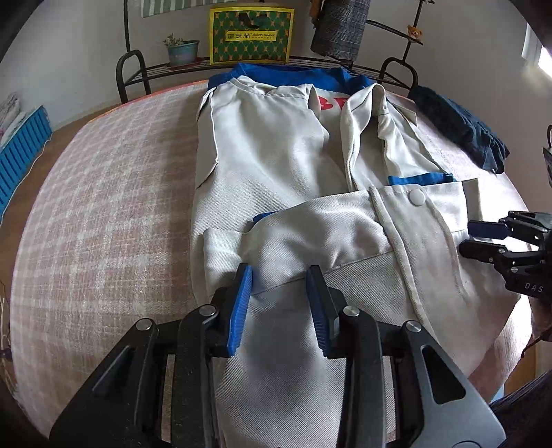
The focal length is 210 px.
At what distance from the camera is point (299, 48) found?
3.019 ft

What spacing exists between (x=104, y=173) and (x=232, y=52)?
0.772m

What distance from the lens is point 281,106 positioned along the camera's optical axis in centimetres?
19.5

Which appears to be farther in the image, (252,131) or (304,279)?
(252,131)

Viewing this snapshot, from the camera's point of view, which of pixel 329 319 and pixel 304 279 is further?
pixel 304 279

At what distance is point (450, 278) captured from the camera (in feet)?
0.348

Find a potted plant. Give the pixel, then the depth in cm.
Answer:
[182,49], 62.0 cm

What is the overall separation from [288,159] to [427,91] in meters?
0.499

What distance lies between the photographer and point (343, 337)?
66 mm

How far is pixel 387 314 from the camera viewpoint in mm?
104

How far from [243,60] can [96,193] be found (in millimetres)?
816

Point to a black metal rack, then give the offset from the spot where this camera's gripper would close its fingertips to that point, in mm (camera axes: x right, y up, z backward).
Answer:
[131, 69], offset (-840, 900, -647)

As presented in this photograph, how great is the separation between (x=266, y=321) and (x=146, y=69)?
4.166 feet

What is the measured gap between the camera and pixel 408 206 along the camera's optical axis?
5.37 inches

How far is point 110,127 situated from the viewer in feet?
0.934

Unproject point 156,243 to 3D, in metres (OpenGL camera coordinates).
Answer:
(-0.101, -0.021, -0.157)

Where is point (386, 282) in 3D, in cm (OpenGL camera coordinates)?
(6.7, -3.9, -11.4)

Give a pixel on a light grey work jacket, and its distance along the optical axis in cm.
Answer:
(276, 165), 17.2 cm

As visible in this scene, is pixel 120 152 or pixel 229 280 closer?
pixel 229 280

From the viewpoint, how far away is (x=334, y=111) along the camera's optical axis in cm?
27.1

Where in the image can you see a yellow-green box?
(252,34)
